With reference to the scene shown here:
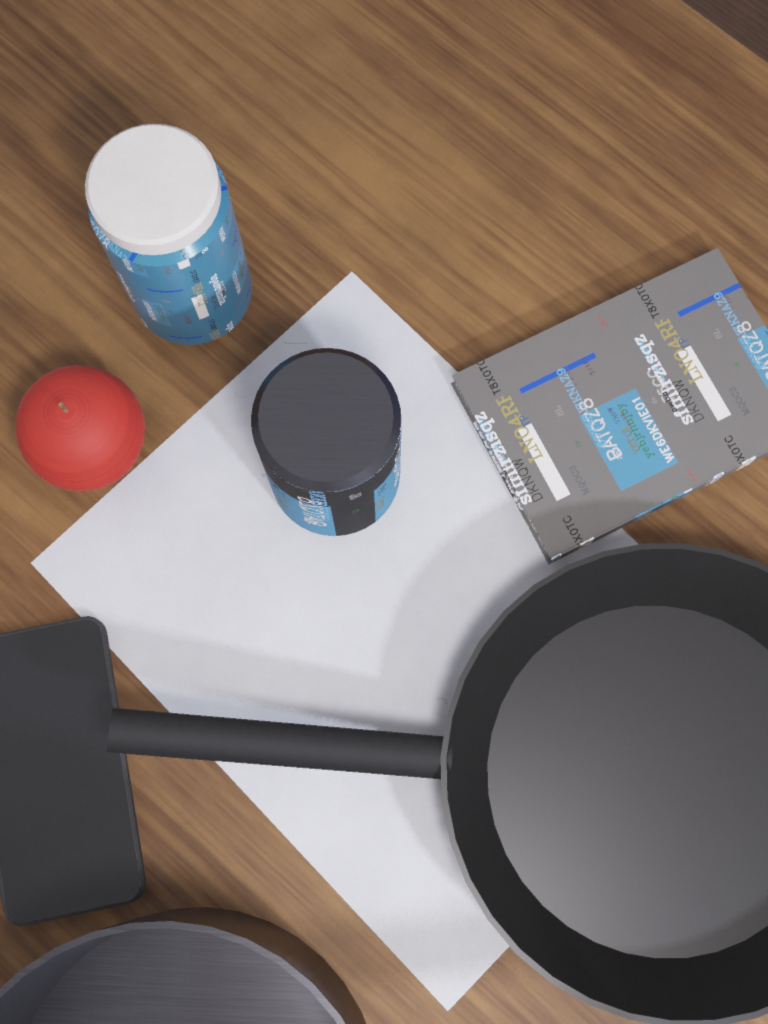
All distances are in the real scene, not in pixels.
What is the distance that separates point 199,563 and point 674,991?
336 millimetres

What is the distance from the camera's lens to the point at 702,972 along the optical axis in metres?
0.633

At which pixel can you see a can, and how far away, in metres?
[329,440], 0.601 metres

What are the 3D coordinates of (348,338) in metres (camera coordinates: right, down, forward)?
(-0.021, -0.102, 0.730)

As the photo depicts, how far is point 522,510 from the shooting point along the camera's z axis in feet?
2.311

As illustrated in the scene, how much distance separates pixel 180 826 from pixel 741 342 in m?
0.415

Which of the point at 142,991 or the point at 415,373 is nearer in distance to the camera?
the point at 142,991

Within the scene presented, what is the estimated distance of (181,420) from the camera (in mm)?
719

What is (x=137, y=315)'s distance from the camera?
73.4 centimetres

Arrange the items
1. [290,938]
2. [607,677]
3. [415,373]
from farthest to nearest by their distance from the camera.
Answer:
[415,373], [607,677], [290,938]

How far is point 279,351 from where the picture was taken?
728 millimetres

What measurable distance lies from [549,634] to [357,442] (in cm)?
16.5

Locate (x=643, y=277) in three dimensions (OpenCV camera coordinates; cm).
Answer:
(15.5, -14.0, 73.8)

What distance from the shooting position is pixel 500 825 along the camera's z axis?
2.171 ft

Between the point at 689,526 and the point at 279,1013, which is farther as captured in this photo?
the point at 689,526

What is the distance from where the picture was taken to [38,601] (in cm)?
69.5

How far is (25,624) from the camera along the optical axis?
0.692m

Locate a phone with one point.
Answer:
[63,777]

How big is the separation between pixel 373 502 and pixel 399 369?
0.108 m
